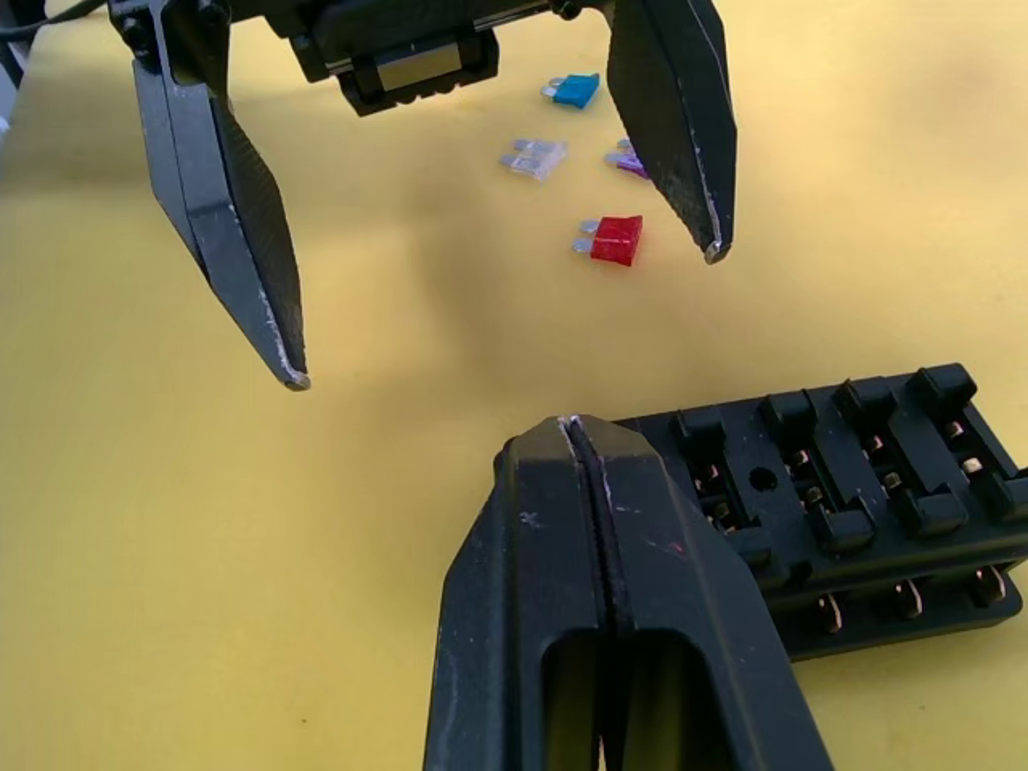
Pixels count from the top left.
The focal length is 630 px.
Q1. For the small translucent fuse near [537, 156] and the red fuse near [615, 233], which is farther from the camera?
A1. small translucent fuse

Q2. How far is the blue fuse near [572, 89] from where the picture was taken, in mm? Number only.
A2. 237

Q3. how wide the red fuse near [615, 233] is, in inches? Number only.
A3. 0.5

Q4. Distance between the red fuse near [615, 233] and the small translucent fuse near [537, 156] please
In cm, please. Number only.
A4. 5.4

